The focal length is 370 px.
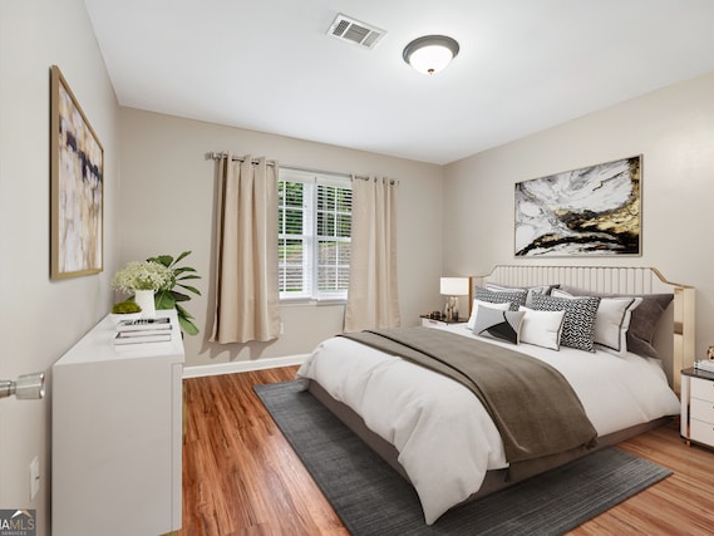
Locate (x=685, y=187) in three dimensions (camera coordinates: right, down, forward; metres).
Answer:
(2.55, -0.62, 2.83)

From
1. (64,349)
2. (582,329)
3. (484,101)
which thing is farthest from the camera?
(484,101)

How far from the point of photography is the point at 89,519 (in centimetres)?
143

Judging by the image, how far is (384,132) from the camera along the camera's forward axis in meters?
4.05

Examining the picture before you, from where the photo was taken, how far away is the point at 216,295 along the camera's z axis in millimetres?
3862

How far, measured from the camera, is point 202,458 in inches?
89.3

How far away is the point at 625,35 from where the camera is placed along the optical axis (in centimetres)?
230

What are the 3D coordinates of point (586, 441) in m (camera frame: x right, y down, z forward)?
(1.30, 0.98, 2.06)

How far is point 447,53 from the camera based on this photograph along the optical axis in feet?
7.85

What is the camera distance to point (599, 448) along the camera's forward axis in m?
2.34

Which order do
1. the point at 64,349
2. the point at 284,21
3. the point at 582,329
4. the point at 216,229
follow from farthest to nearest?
the point at 216,229
the point at 582,329
the point at 284,21
the point at 64,349

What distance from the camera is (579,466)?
2.17 m

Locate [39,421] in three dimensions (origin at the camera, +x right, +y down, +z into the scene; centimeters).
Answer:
(-120, 58, 139)

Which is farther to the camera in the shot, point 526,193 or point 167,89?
point 526,193

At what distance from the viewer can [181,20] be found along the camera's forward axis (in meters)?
2.24

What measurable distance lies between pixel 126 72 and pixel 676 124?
4.34 m

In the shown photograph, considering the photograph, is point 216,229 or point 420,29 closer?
point 420,29

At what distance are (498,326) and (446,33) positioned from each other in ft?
7.10

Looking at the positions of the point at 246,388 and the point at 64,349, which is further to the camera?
the point at 246,388

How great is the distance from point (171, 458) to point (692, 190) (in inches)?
151

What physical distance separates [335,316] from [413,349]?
2083 millimetres

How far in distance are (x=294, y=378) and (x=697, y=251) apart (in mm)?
3603

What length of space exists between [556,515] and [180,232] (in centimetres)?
374
